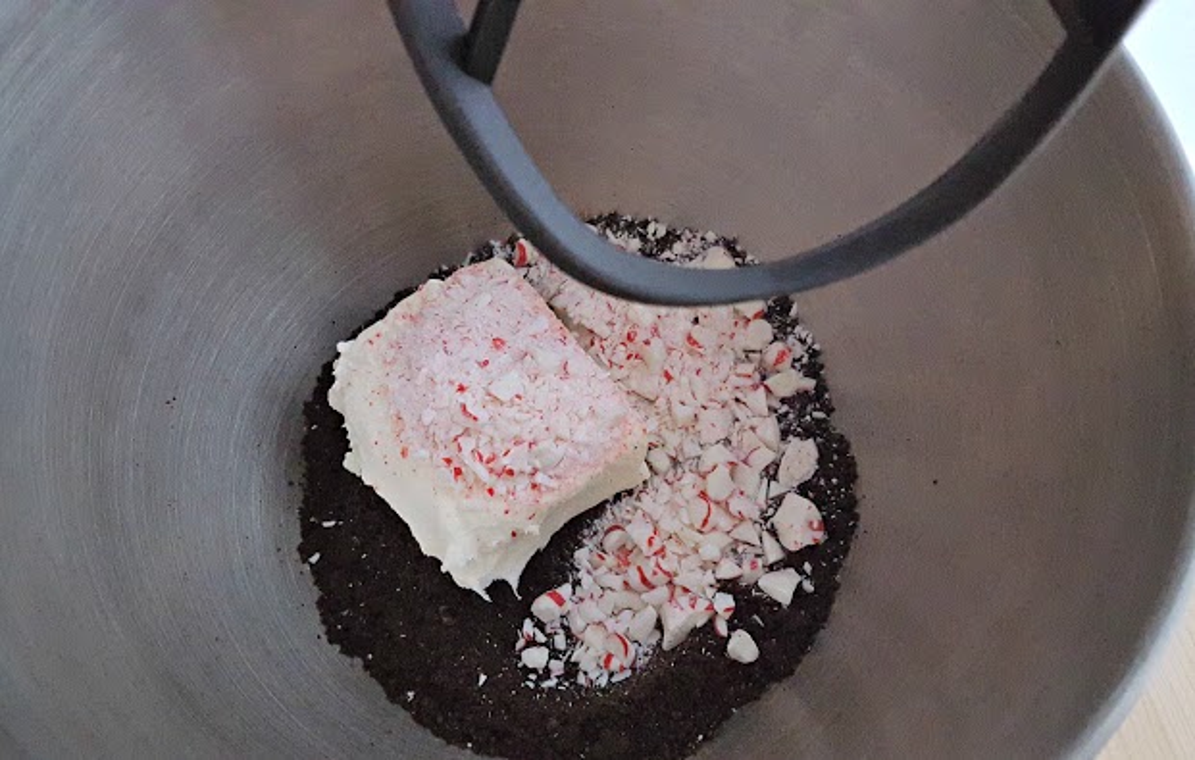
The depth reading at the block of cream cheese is 43.5 cm.
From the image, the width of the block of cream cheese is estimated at 6.8 cm.
